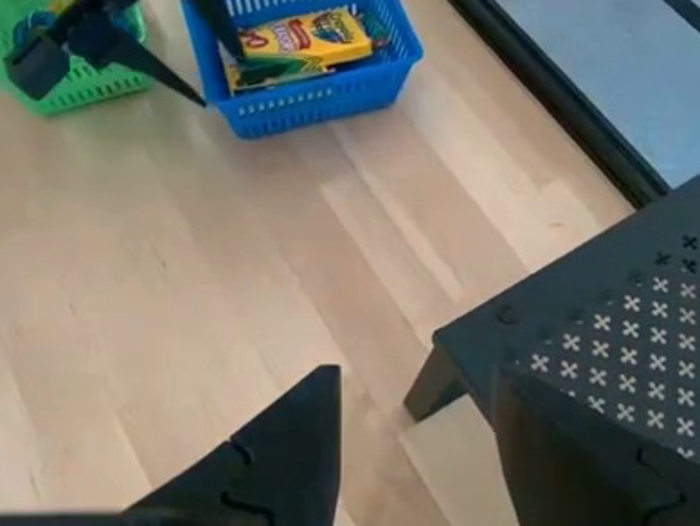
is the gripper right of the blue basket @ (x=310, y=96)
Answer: yes
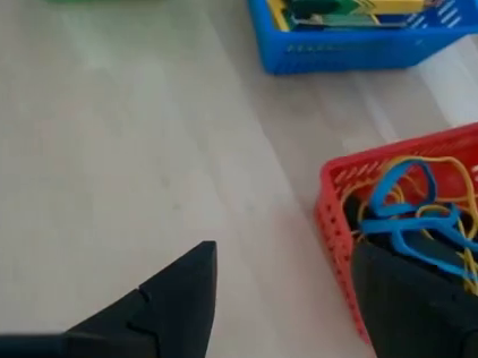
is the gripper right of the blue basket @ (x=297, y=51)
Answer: no
